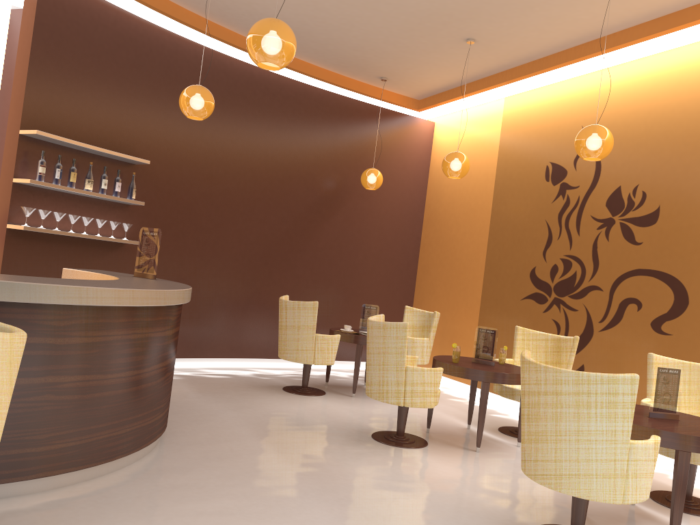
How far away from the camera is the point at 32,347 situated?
3.07 m

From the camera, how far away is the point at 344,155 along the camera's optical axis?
27.9 ft

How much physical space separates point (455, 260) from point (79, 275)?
16.6 feet

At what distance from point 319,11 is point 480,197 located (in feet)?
10.7

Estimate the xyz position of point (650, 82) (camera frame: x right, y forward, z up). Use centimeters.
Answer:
(299, 603, 179)

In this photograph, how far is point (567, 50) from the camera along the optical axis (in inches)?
254

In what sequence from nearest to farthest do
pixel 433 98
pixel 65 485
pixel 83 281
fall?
pixel 65 485 < pixel 83 281 < pixel 433 98

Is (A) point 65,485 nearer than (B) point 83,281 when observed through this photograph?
Yes

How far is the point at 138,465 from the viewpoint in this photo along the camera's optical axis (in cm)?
376

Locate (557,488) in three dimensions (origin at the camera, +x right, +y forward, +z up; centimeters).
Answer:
(107, 313, -117)

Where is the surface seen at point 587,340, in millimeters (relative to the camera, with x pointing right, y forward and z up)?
(2478, 6323, -816)

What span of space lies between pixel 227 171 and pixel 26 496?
495 centimetres

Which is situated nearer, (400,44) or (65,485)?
(65,485)

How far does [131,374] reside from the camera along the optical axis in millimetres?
3599

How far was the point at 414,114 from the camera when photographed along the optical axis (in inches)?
364

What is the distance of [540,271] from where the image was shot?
7014 millimetres

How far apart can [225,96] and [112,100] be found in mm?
1464

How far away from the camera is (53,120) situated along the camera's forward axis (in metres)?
5.82

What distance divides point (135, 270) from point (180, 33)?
11.2 ft

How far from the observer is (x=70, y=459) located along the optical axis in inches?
129

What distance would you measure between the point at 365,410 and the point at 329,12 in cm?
409

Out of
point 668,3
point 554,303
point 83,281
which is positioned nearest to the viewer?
point 83,281

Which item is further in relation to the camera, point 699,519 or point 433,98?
point 433,98
